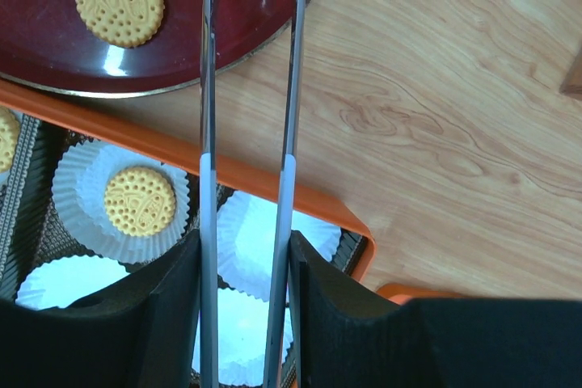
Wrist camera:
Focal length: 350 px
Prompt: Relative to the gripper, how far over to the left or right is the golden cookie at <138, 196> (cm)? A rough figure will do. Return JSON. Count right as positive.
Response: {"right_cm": -7}

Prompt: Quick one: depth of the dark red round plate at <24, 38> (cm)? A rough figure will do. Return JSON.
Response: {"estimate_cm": 21}

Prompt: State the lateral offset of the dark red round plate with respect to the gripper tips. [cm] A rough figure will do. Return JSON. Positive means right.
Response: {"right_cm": -14}

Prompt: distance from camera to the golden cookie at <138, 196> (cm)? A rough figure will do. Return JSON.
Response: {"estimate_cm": 23}

